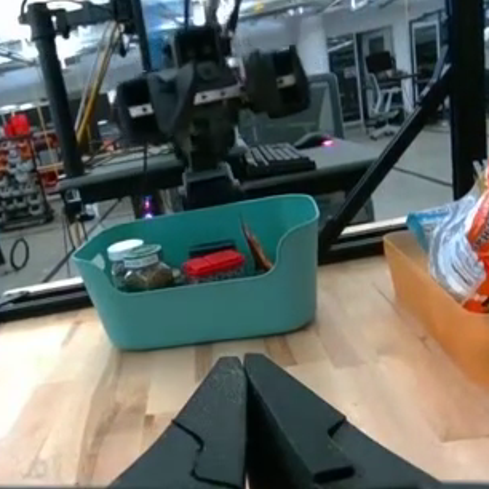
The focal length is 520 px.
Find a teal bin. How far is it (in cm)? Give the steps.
Pixel: (203, 298)
Edge pixels: (86, 292), (317, 259)
Span in pixels = √((317 - 86)² + (292 - 259)²) = 233 px
Actual span ≈ 25.1 cm
Depth = focal length · actual span / span in pixels = 520 · 25.1 / 233 = 56.0 cm
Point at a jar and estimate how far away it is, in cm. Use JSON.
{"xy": [141, 269], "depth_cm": 57.2}
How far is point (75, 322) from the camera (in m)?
0.729
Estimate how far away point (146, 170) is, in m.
1.240
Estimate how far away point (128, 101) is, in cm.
49.8
